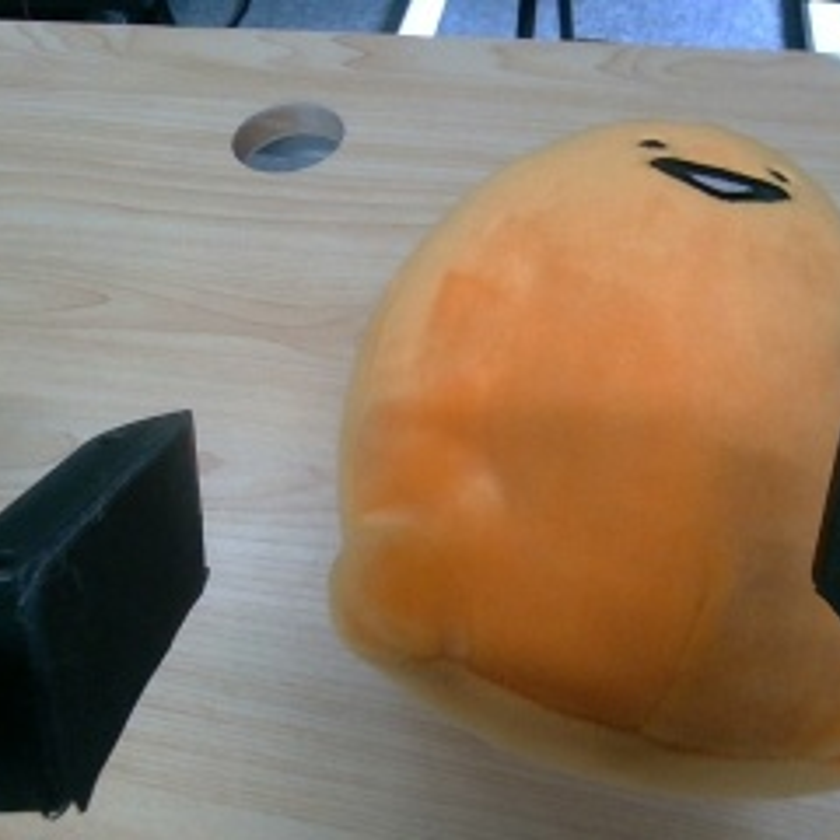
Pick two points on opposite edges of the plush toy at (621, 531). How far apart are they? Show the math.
Real span: about 12.4 cm
Edge pixels: (585, 134), (645, 783)
Apparent span = sqrt((645 - 585)^2 + (783 - 134)^2) = 652 px
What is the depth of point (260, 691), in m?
0.201
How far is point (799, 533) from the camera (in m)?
0.112
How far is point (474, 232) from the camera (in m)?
0.151
